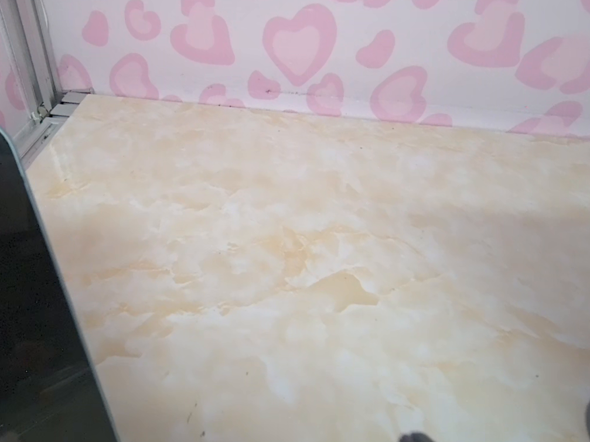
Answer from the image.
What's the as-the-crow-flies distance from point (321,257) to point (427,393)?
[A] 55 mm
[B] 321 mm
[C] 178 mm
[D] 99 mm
[D]
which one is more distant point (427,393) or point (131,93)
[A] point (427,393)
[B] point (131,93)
[B]
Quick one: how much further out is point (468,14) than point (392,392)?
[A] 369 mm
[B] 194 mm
[B]
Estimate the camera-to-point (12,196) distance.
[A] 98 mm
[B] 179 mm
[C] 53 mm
[A]
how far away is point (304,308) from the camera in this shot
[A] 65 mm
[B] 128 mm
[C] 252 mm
[C]
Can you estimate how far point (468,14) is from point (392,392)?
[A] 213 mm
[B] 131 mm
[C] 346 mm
[C]
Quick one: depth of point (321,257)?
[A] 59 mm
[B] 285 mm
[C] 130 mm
[B]
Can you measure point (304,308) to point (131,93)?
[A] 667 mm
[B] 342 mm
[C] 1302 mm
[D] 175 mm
[B]
